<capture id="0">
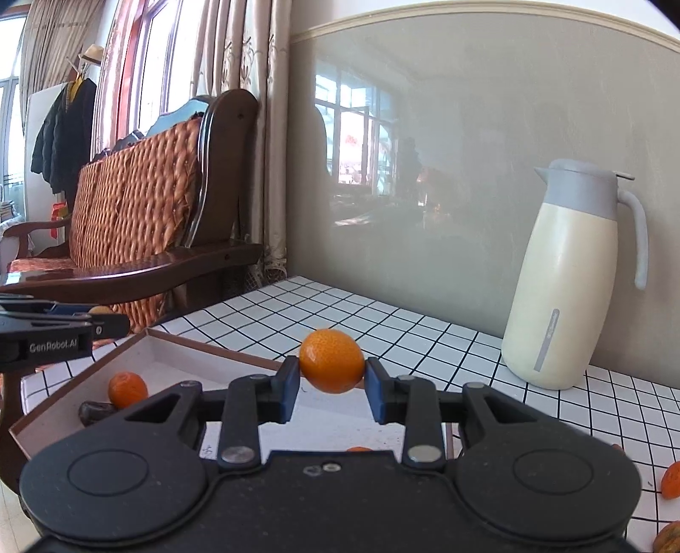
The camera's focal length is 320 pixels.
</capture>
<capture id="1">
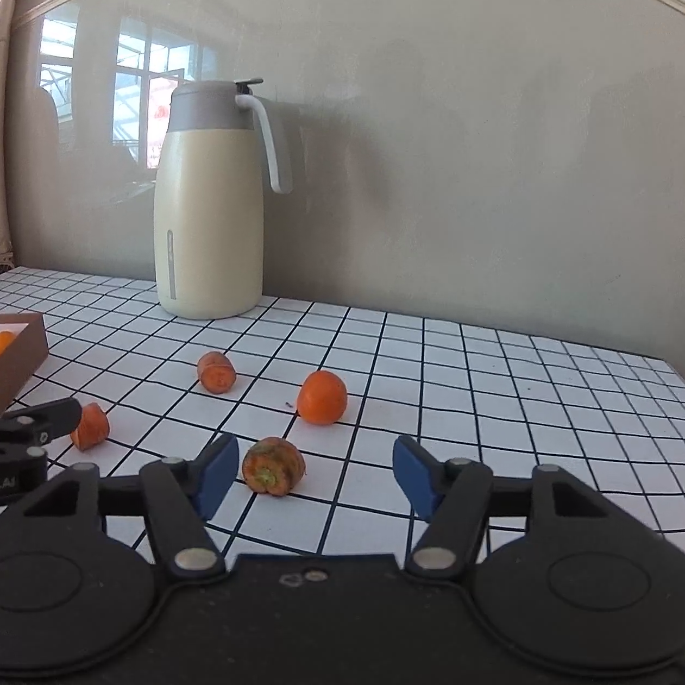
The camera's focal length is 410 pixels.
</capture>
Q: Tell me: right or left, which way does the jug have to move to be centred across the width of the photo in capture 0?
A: left
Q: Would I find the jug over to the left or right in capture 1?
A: left
